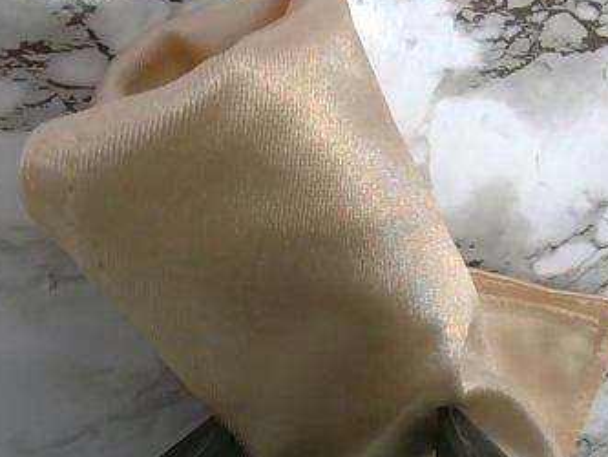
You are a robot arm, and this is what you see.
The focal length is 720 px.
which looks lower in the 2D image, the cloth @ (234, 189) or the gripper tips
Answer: the gripper tips
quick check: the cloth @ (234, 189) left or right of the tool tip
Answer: left
